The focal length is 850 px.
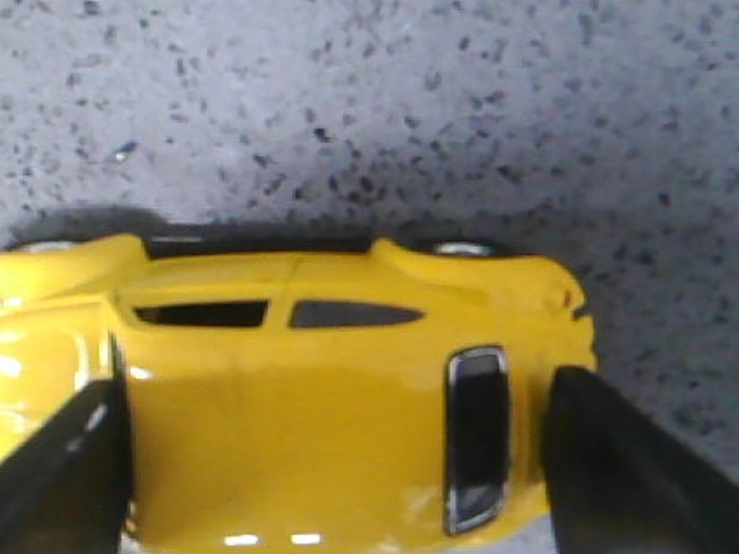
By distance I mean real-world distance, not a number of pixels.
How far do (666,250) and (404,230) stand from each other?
0.044m

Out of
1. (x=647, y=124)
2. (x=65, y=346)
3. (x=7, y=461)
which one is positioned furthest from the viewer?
(x=647, y=124)

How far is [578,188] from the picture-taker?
14.4 cm

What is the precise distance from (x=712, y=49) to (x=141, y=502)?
0.110 metres

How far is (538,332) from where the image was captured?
121 millimetres

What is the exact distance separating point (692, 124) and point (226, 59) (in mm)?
78

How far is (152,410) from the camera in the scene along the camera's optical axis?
0.358 feet

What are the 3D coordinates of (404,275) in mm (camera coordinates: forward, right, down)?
(122, 5, 0)

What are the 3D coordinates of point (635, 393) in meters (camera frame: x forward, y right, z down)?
(0.151, 0.045, 0.020)

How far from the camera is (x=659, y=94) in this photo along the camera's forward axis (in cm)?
14.0

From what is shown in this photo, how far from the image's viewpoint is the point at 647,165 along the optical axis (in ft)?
0.468

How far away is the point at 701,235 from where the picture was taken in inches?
5.69

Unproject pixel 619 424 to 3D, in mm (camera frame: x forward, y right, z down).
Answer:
(98, 28, 16)

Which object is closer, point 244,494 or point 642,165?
point 244,494

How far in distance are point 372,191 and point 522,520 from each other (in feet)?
0.188

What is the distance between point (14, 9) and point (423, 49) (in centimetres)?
7.1

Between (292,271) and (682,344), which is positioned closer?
(292,271)

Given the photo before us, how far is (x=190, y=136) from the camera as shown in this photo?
0.146 m

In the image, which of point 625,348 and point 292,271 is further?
point 625,348

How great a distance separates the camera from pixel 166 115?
0.145m

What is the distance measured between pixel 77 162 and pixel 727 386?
0.387ft

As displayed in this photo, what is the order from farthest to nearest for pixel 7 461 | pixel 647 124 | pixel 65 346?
pixel 647 124 → pixel 65 346 → pixel 7 461

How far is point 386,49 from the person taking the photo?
14.1cm
